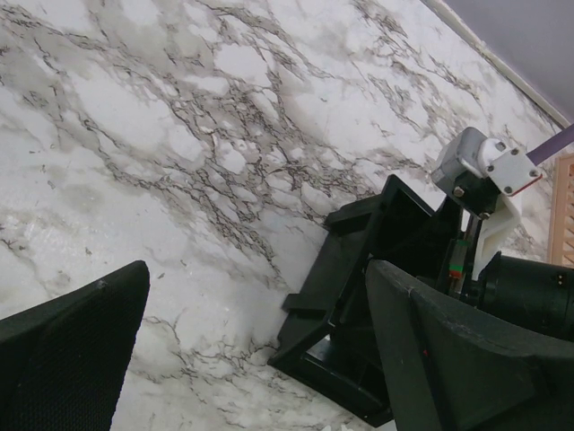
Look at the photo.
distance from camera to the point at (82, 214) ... 278 millimeters
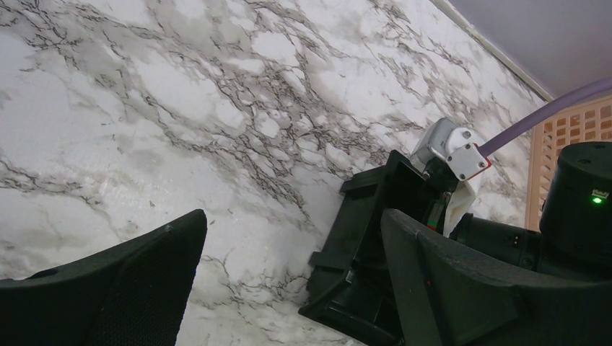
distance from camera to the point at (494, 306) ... 62 millimeters
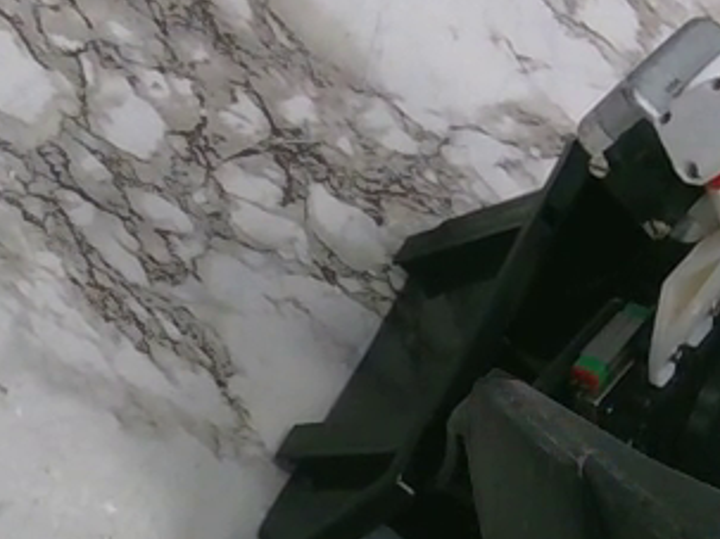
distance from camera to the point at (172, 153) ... 354 millimeters
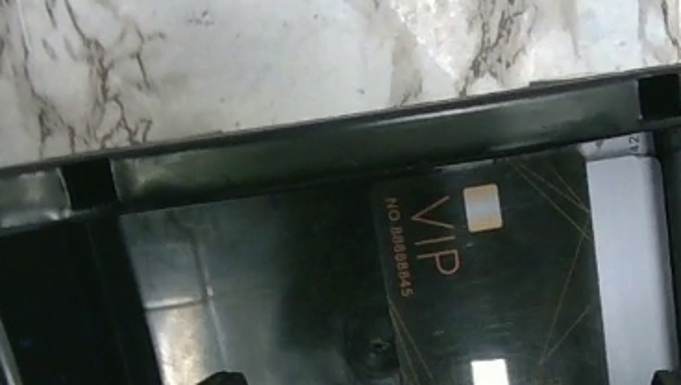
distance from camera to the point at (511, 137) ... 127 millimeters
